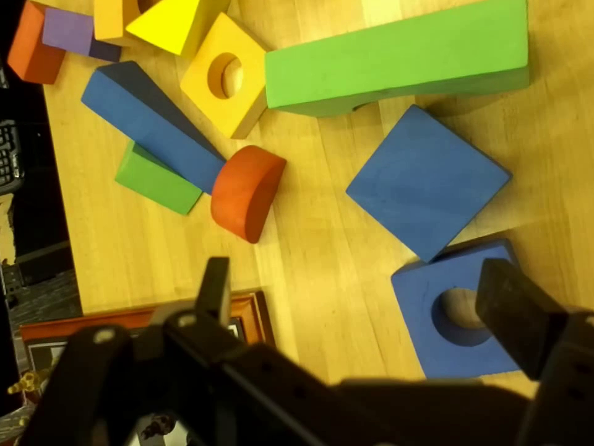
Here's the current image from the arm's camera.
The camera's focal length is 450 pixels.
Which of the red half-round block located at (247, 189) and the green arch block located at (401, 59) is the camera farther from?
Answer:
The red half-round block is deeper.
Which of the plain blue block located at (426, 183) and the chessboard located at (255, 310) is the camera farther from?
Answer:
The chessboard is deeper.
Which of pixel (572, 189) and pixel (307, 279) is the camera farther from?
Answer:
Pixel (307, 279) is deeper.
